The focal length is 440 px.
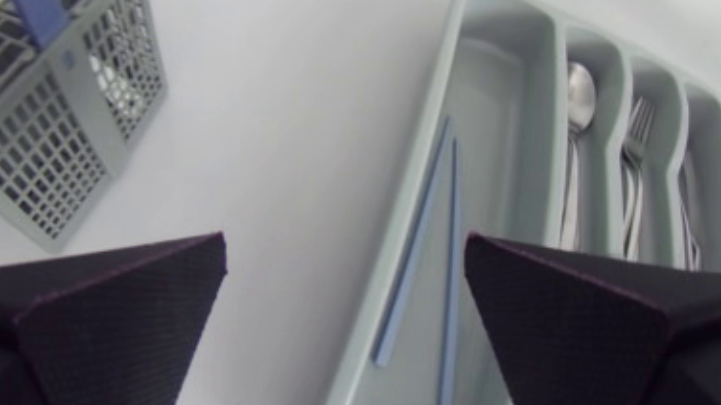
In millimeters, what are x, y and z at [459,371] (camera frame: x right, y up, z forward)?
(54, -96, 228)

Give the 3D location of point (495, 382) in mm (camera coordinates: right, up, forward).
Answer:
(69, -96, 206)

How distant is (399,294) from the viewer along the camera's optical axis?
9.55 inches

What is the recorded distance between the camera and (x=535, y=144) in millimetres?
270

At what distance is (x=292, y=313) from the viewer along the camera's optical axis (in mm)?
233

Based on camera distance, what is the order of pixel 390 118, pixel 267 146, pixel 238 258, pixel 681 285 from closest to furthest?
pixel 681 285 < pixel 238 258 < pixel 267 146 < pixel 390 118

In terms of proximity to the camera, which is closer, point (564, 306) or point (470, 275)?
point (564, 306)

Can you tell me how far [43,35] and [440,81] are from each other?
214 millimetres

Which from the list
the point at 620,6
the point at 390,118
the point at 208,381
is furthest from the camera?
the point at 620,6

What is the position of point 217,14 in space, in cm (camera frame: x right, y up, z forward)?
(-12.0, 15.3, 32.4)

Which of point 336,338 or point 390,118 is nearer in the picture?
point 336,338

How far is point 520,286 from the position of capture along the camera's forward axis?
8.9 centimetres

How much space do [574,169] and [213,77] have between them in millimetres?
275

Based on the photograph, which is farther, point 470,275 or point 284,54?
point 284,54

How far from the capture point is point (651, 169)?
30.3cm

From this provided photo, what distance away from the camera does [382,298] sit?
200 millimetres

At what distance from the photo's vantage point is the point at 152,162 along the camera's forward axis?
258 mm

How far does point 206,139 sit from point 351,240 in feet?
0.379

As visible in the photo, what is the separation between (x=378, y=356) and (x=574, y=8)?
0.420m

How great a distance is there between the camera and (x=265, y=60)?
1.014 ft

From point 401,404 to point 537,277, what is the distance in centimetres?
16.5

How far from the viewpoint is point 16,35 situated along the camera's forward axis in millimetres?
137

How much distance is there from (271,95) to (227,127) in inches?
1.60
